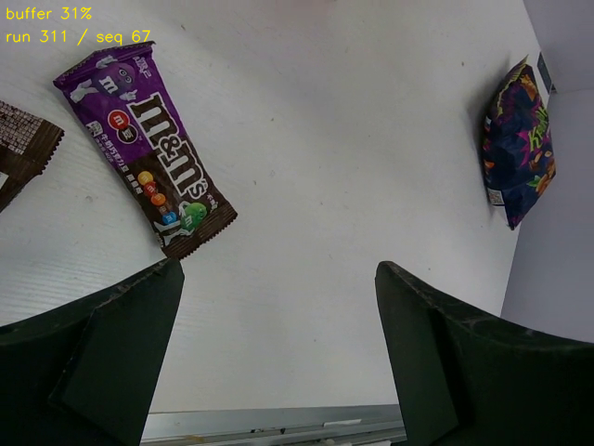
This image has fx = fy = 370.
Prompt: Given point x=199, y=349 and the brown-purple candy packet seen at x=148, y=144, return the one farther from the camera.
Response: point x=199, y=349

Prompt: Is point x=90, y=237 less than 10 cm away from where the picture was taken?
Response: nope

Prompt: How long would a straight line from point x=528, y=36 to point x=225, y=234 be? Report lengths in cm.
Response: 71.5 cm

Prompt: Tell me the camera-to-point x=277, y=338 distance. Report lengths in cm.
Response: 33.7 cm

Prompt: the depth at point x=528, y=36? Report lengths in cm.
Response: 66.6 cm

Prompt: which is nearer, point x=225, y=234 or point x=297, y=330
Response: point x=225, y=234

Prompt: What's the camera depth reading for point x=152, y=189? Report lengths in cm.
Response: 22.9 cm

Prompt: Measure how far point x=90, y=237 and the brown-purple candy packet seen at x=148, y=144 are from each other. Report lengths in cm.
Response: 6.8 cm

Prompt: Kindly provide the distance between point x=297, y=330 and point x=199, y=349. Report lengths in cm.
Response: 10.5 cm

